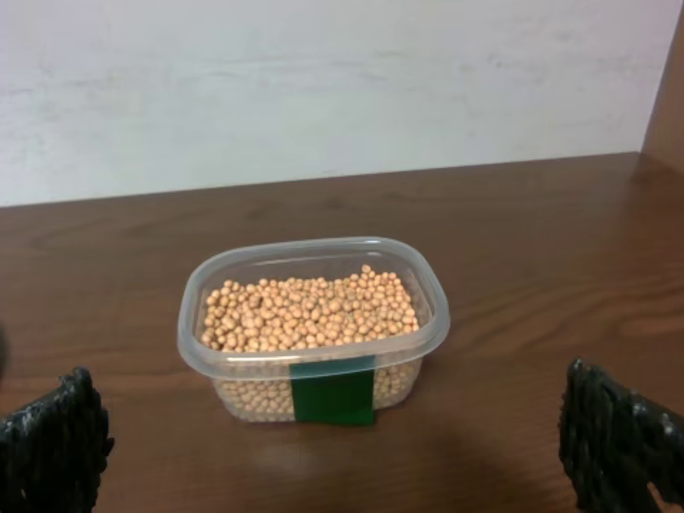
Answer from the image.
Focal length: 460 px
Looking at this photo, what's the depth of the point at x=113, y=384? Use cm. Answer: 32.6
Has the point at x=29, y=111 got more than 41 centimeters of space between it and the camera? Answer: yes
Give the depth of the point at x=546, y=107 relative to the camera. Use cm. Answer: 62.0
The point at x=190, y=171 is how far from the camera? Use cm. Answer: 58.3
